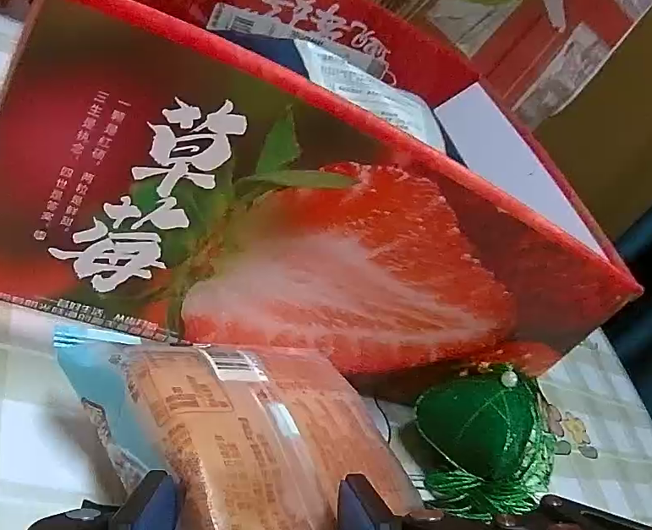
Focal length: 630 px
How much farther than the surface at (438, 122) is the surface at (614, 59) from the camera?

12.9 inches

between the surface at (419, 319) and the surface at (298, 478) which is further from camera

the surface at (419, 319)

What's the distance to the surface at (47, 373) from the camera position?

8.4 inches

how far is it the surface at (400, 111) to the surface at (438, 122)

1.3 inches

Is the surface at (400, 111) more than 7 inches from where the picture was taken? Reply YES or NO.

YES

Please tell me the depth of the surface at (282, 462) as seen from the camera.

6.3 inches

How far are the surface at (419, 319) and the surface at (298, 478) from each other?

5.3 inches

